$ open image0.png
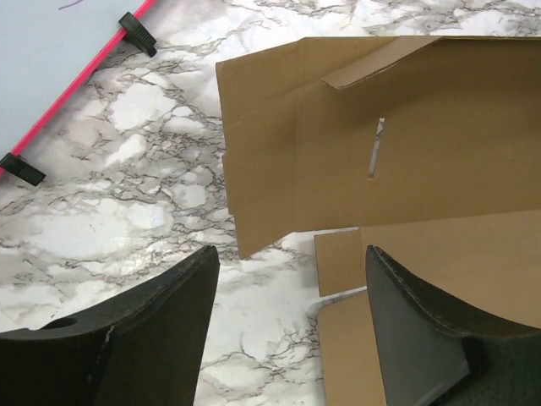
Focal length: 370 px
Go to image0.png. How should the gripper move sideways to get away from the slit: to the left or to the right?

left

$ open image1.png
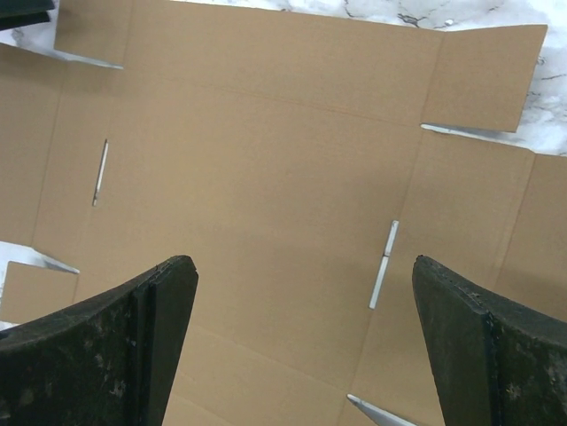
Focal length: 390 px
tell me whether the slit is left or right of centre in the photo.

left

